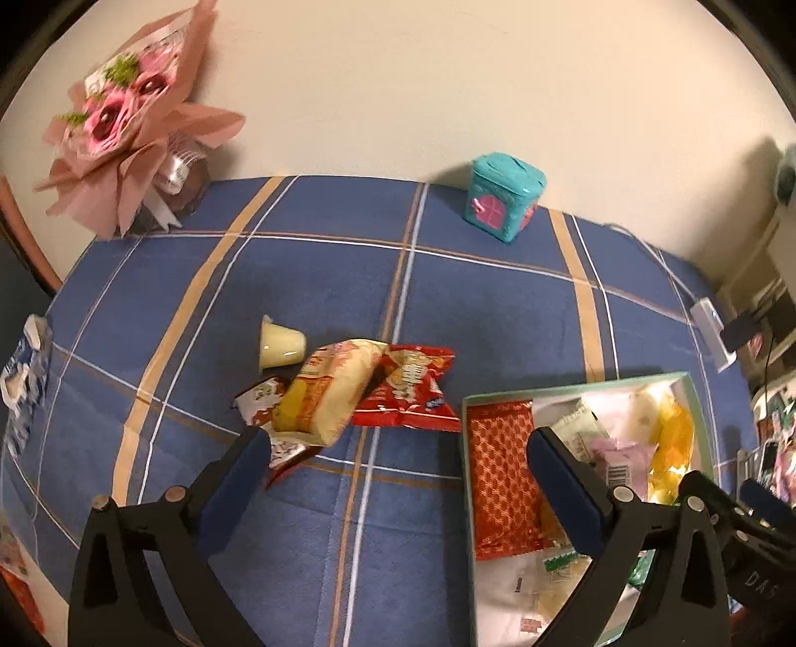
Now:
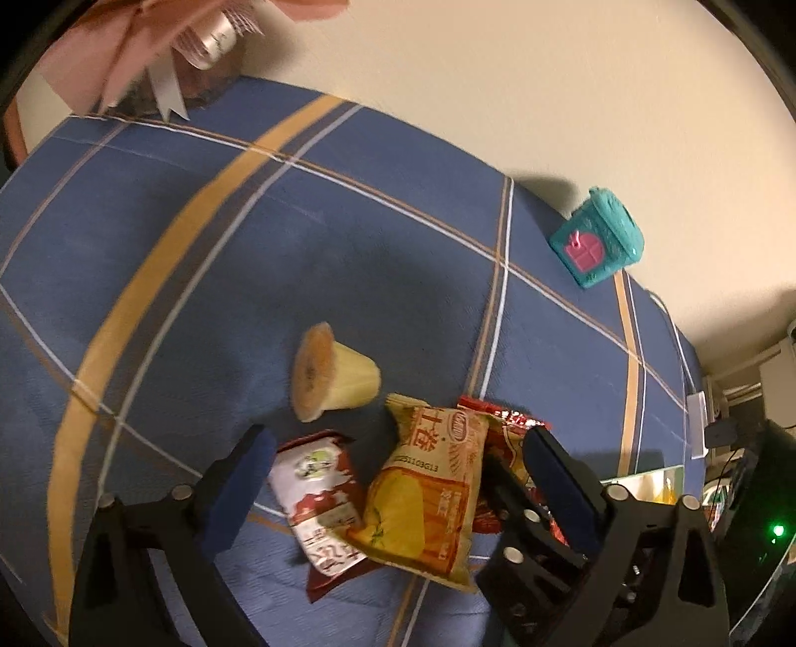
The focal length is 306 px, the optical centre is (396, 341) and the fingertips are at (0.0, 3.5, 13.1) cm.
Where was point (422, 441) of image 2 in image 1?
[312, 361]
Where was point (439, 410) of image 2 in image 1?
[328, 345]
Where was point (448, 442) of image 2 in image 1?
[328, 358]
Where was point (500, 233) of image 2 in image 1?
[408, 227]
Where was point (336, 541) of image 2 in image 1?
[276, 441]
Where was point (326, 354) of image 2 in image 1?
[262, 329]
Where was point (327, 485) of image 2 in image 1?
[270, 404]
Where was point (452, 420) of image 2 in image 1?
[334, 347]
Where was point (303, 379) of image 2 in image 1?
[259, 351]
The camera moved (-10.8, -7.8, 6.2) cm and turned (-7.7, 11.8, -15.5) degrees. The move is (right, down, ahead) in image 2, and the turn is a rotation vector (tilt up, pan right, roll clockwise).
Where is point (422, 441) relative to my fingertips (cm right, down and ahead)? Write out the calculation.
Match in image 1: (312, 361)
Lens distortion: small
Without the rotation = (312, 361) rotated by (7.7, -11.8, 15.5) degrees = (242, 286)
Disparity in x = 242 - 422 = -180 px
Pixels from centre = 242 - 396 = -154 px
Depth = (focal length * move right - pixels from centre * move ahead) / disparity = (306 * (-10.8) - (-154) * 6.2) / (-180) = (-3304.8 - (-954.8)) / (-180) = -2350 / (-180) = 13.1 cm
Right of the camera ~ 1.1 cm
Down from the camera ~ 4.4 cm
From the fingertips = (right, down, depth) - fingertips = (1.1, 4.4, 13.1) - (0.0, 3.5, 13.1) = (1.1, 0.9, 0.0) cm
Between the fingers? yes
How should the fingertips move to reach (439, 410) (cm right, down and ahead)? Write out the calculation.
Match in image 1: (328, 345)
Lens distortion: small
Without the rotation = (328, 345) rotated by (7.7, -11.8, 15.5) degrees = (264, 274)
Disparity in x = 264 - 439 = -175 px
Pixels from centre = 264 - 396 = -132 px
Depth = (focal length * move right - pixels from centre * move ahead) / disparity = (306 * (-10.8) - (-132) * 6.2) / (-175) = (-3304.8 - (-818.4)) / (-175) = -2486.4 / (-175) = 14.2 cm
Right of the camera = (x - centre x) * depth / focal length = (439 - 396) * 14.2 / 306 = 2.0 cm
Down from the camera = (y - centre y) * depth / focal length = (410 - 341) * 14.2 / 306 = 3.2 cm
From the fingertips = (right, down, depth) - fingertips = (2.0, 3.2, 14.2) - (0.0, 3.5, 13.1) = (2.0, -0.3, 1.1) cm
Between the fingers? maybe
